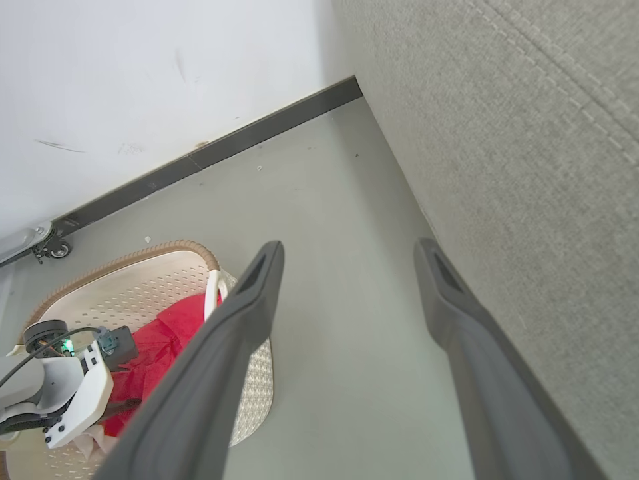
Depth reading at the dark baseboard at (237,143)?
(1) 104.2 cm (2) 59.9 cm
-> 2
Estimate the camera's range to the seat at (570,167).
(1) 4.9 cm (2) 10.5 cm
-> 2
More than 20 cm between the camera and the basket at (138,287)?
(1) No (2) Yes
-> 2
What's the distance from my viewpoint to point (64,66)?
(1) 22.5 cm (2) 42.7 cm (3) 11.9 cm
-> 2
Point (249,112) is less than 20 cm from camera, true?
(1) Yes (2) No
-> 2
